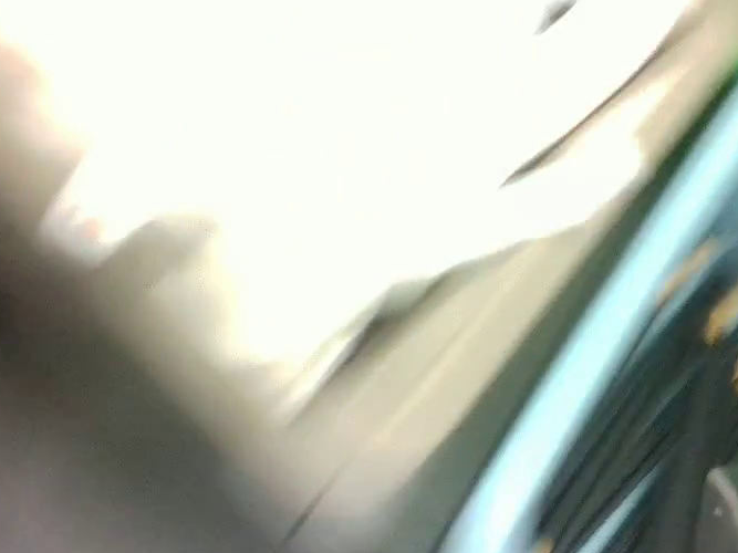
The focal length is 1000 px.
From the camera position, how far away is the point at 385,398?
0.355m

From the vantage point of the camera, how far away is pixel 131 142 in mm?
360

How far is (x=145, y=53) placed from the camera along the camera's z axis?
14.80 inches

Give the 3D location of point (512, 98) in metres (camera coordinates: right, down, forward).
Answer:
(0.063, -0.078, 0.438)

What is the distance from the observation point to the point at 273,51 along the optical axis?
0.402 meters

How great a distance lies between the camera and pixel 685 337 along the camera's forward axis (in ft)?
1.515

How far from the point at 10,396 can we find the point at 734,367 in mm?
317

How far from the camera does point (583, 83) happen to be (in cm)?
44.7

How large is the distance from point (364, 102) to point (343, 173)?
0.039 meters

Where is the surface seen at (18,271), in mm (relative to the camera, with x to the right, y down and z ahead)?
(-123, -2, 364)

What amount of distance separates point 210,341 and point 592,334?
0.136 metres

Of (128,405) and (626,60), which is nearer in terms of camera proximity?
(128,405)

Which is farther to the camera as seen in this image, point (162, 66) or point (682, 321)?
point (682, 321)

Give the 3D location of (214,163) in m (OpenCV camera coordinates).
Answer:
(-0.056, -0.041, 0.367)

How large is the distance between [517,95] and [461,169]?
0.052 meters

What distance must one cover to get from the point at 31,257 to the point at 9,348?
0.117ft

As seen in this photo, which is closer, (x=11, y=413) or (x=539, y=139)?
(x=11, y=413)

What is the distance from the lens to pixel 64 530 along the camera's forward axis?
0.333 m

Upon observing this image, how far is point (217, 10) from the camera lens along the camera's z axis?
0.395 m

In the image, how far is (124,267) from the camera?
354 mm

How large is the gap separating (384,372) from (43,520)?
122 millimetres
